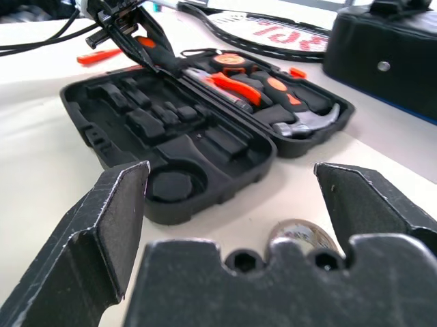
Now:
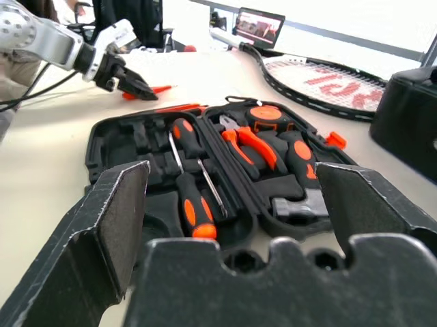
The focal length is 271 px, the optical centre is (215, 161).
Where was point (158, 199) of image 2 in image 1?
[168, 143]
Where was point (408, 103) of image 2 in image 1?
[355, 34]
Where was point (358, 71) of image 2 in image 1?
[296, 22]
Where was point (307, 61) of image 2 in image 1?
[247, 16]
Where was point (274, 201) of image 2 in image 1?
[277, 125]
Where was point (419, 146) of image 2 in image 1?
[368, 70]
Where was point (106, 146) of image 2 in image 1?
[83, 110]
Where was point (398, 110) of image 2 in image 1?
[346, 42]
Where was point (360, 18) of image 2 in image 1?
out of view
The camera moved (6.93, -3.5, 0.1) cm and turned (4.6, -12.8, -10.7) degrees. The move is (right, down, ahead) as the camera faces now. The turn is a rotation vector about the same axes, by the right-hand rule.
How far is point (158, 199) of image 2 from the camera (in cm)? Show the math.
In image 1: (168, 143)
Lens distortion: small
With the camera's turn undone = (168, 143) rotated by (-4.6, 12.8, 10.7) degrees = (231, 162)
Parallax in x = 231 - 158 = 73 px
Pixels from centre = 231 - 215 = 16 px
Depth = (focal length * move right - pixels from centre * move ahead) / parallax = (271 * 6.93 - 16 * 0.1) / 73 = (1878.03 - 1.6) / 73 = 1876.43 / 73 = 25.7 cm
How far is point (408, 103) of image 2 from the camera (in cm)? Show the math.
In image 1: (355, 34)
Lens distortion: small
With the camera's turn undone = (355, 34) rotated by (-4.6, 12.8, 10.7) degrees = (460, 78)
Parallax in x = 460 - 408 = 52 px
Pixels from centre = 460 - 215 = 245 px
Depth = (focal length * move right - pixels from centre * move ahead) / parallax = (271 * 6.93 - 245 * 0.1) / 52 = (1878.03 - 24.5) / 52 = 1853.53 / 52 = 35.6 cm
